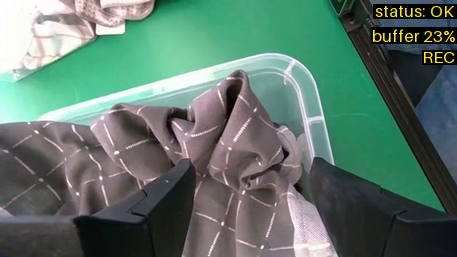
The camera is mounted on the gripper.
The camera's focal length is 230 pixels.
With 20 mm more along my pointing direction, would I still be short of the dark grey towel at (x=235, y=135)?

yes

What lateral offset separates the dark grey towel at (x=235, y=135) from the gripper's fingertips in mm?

left by 7 mm

